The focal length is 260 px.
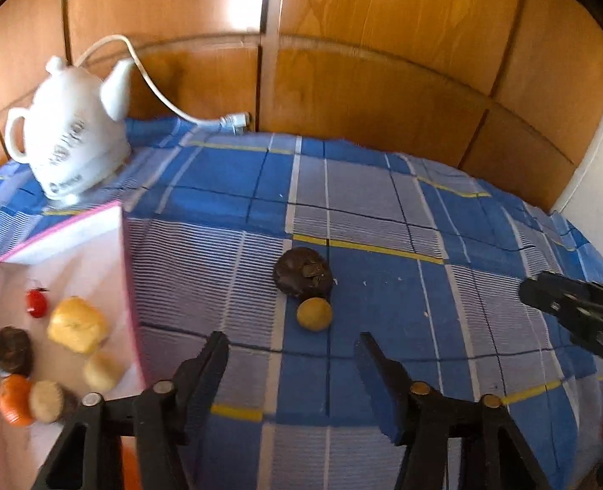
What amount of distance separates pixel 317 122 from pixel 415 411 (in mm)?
410

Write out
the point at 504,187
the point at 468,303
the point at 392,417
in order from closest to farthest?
the point at 392,417, the point at 468,303, the point at 504,187

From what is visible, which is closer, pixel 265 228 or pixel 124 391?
pixel 124 391

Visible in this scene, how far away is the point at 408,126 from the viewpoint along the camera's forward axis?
379 millimetres

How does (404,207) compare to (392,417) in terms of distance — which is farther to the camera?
(404,207)

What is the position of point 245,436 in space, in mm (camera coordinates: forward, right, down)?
(121, -33, 114)

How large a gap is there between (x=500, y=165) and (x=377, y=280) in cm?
43.9

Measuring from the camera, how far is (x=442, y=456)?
4.0cm

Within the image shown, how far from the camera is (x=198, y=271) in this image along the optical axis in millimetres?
196

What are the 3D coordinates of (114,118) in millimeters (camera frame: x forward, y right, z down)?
(227, -224, -163)

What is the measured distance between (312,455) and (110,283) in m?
0.198

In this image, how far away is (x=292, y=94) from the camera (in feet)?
1.155

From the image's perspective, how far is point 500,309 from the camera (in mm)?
217

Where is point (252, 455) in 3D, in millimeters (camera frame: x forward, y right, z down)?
(113, -28, 124)

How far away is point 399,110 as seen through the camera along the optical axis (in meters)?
0.359

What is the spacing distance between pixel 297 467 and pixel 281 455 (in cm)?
1.3

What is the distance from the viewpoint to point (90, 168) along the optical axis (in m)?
0.226

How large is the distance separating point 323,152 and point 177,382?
34.0cm

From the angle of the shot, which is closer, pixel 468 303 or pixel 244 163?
pixel 468 303

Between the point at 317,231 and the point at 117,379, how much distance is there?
8.19 inches

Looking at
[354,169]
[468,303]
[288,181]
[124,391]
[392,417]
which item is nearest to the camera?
[392,417]

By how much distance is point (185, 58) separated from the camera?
0.291 m

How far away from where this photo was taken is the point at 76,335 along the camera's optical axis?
0.116 m
